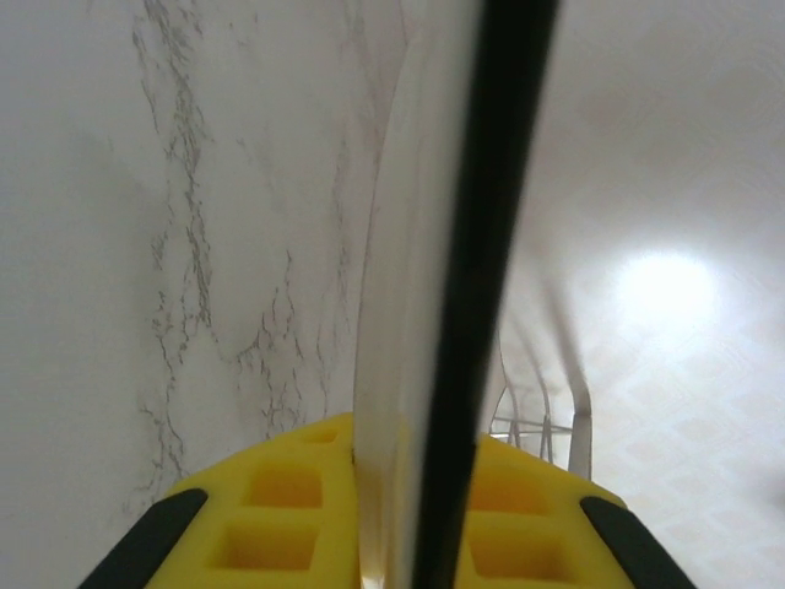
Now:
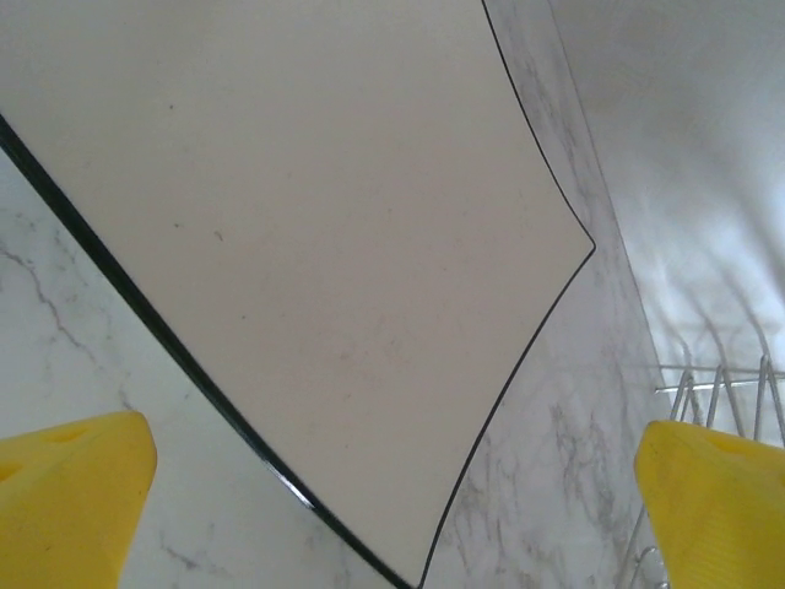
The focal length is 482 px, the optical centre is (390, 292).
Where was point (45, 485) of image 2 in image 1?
on the gripper
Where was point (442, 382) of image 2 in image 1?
hidden
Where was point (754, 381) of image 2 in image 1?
[536, 432]
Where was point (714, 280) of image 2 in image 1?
[516, 347]
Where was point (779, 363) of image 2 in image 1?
[555, 419]
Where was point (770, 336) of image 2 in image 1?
[552, 397]
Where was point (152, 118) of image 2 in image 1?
out of view
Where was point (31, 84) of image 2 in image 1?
out of view
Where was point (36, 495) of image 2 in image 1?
on the gripper
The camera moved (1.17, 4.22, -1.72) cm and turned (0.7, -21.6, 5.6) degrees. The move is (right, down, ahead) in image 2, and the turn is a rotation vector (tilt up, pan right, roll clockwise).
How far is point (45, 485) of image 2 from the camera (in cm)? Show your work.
Same point in image 1: it moves with the camera, so can't triangulate
Estimated depth ≈ 6.8 cm
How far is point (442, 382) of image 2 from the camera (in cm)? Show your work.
Same point in image 1: hidden, so can't triangulate
Estimated depth ≈ 21.7 cm
